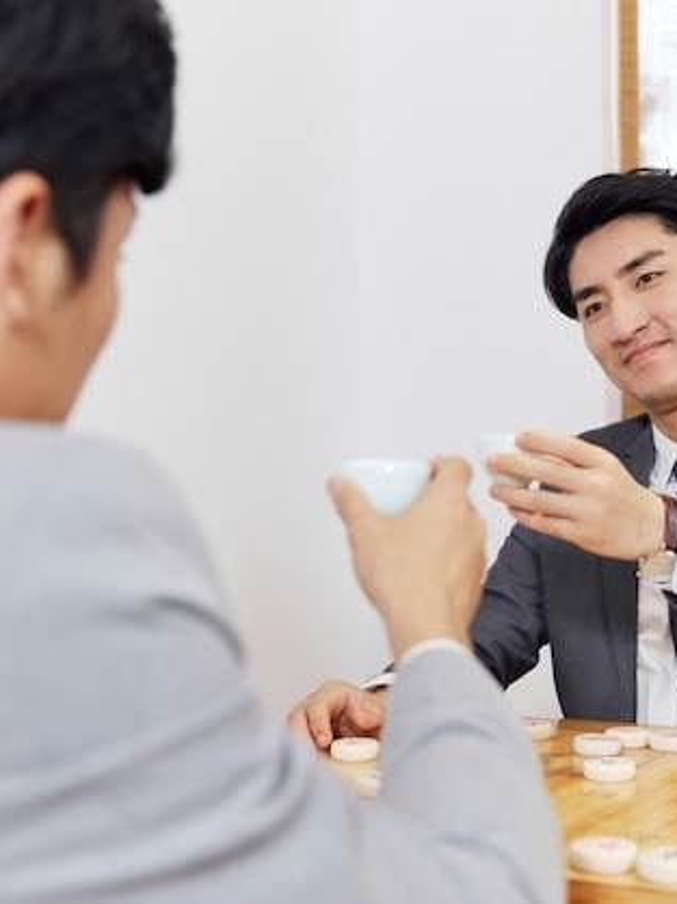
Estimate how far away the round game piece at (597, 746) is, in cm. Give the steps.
Endpoints: (573, 745), (622, 745)
True size ≈ 5.2 cm
Size in the image = 622 - 573 = 49 px
Focal length ≈ 1330 px
Distance from the camera = focal length * true size / size in the image = 1330 * 5.2 / 49 = 141.1 cm
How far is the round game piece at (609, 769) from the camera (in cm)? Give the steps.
Endpoints: (582, 770), (636, 769)
True size ≈ 5.3 cm
Size in the image = sqrt((636 - 582)^2 + (770 - 769)^2) = 54 px
Distance from the camera = focal length * true size / size in the image = 1330 * 5.3 / 54 = 130.5 cm
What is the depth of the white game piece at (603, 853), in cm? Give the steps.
Endpoints: (569, 855), (637, 855)
True size ≈ 5.0 cm
Size in the image = 637 - 569 = 68 px
Distance from the camera = focal length * true size / size in the image = 1330 * 5.0 / 68 = 97.8 cm
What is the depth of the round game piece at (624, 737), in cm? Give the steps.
Endpoints: (604, 732), (650, 732)
True size ≈ 5.0 cm
Size in the image = 650 - 604 = 46 px
Distance from the camera = focal length * true size / size in the image = 1330 * 5.0 / 46 = 144.6 cm
